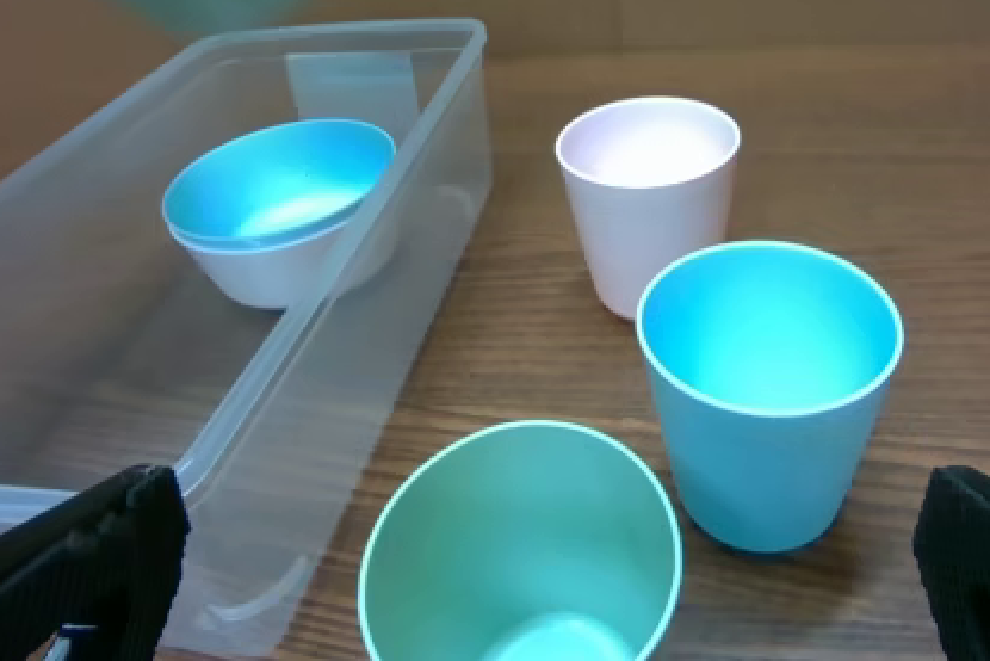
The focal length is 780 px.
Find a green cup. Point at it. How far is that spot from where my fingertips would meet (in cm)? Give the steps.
Where the fingertips would meet: at (537, 512), depth ~ 9.5 cm
Green cup: at (523, 566), depth ~ 23.0 cm
Forward = object depth - fingertip depth = 23.0 - 9.5 = 13.5 cm
Right of the fingertips ~ -0.5 cm
Down from the fingertips ~ 6.6 cm
Straight-line distance = sqrt(forward**2 + right**2 + down**2) = sqrt(13.5**2 + (-0.5)**2 + 6.6**2) = 15.0 cm
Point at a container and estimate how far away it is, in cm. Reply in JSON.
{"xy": [39, 359], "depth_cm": 34.8}
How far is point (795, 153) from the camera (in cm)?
46.2
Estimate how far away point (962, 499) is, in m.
0.085
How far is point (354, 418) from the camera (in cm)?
29.3
